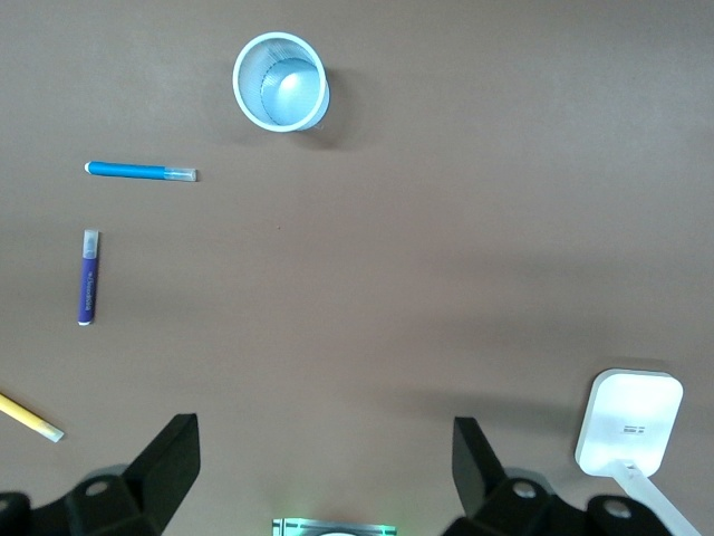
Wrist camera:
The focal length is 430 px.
1. I want to know how far the blue marker seen at 128,171 is from the camera. I need it in cm. It may not be in the frame, in which case answer 'skip'.
52.4 cm
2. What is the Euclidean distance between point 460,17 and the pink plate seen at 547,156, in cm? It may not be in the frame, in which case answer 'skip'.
skip
3. If you measured straight from point 231,227 to point 27,315 with a ruler, what would you get, in cm?
31.7 cm
4. Given point 646,29 and point 234,507, return the one closer to the camera.
point 646,29
